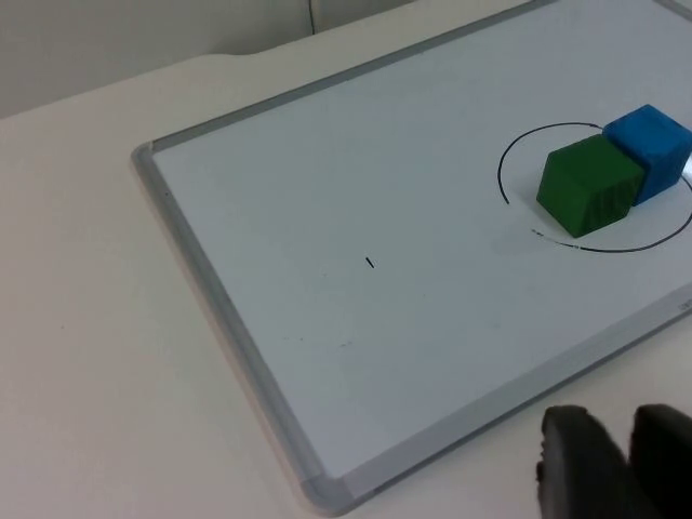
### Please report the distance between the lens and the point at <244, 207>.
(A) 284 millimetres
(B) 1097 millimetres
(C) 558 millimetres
C

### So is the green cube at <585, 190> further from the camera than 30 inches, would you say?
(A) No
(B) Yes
A

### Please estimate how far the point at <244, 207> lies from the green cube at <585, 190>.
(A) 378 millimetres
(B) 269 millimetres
B

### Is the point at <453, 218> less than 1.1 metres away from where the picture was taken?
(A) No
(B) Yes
B

